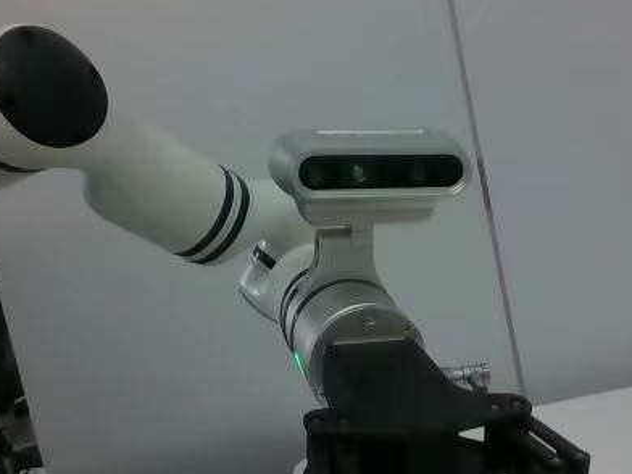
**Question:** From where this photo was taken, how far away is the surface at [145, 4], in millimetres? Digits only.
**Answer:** 815

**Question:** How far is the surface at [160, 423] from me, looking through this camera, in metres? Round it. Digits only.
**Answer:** 0.84

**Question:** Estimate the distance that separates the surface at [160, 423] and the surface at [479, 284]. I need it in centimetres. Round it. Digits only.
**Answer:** 30

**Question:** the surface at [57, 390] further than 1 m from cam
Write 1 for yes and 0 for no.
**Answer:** 0

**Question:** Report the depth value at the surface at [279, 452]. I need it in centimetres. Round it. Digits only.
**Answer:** 83

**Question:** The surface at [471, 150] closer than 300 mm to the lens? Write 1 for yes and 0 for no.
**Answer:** 0

